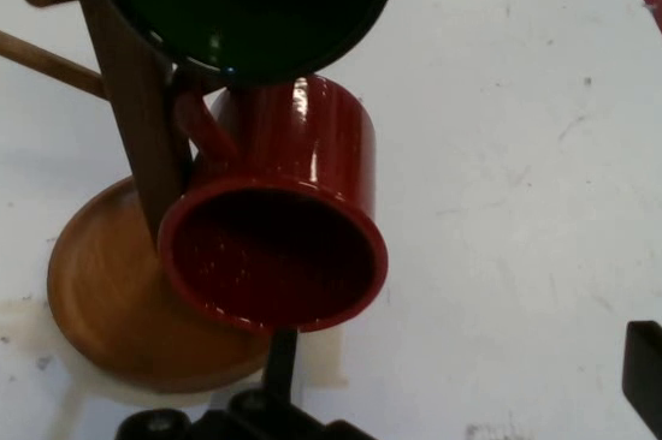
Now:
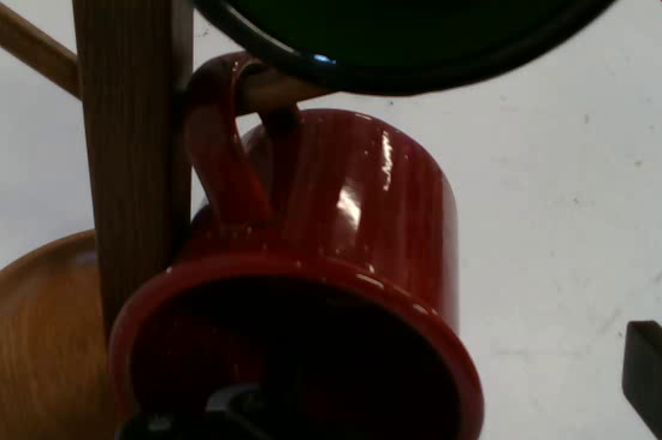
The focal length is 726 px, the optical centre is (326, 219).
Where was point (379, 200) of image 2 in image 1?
[306, 129]
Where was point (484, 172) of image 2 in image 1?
[423, 74]
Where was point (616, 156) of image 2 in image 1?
[532, 40]
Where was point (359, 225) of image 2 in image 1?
[293, 148]
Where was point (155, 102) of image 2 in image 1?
[153, 96]
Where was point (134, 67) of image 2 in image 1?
[136, 79]
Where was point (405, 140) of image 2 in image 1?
[323, 82]
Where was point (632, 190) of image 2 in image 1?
[544, 67]
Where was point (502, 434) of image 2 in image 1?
[441, 268]
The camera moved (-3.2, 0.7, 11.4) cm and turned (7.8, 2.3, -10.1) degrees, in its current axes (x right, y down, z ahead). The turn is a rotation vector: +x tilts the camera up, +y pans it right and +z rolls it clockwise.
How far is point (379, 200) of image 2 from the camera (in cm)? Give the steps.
Match in image 1: (306, 129)
Lens distortion: small
Without the rotation = (306, 129) rotated by (-7.8, -2.3, 10.1) degrees = (285, 223)
Shift in x = 285 − 379 = -94 px
Pixels from centre = 285 − 326 = -41 px
Depth = (focal length × move right − pixels from centre × move ahead) / shift = (726 × (-3.2) − (-41) × 11.4) / (-94) = (-2323.2 − (-467.4)) / (-94) = -1855.8 / (-94) = 19.7 cm
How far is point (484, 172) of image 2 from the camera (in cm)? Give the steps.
Match in image 1: (423, 74)
Lens distortion: small
Without the rotation = (423, 74) rotated by (-7.8, -2.3, 10.1) degrees = (407, 191)
Shift in x = 407 − 484 = -77 px
Pixels from centre = 407 − 326 = 81 px
Depth = (focal length × move right − pixels from centre × move ahead) / shift = (726 × (-3.2) − 81 × 11.4) / (-77) = (-2323.2 − 923.4) / (-77) = -3246.6 / (-77) = 42.2 cm
